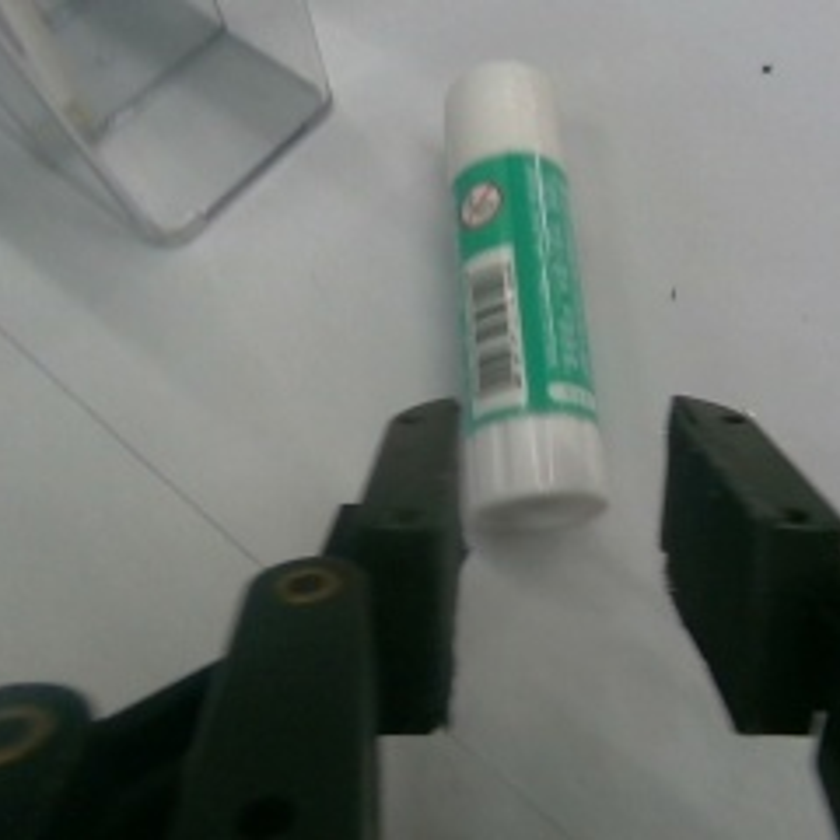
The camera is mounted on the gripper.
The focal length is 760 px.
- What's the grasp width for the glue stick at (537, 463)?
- 2.2 cm.
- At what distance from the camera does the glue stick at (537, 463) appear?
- 13.6 cm.
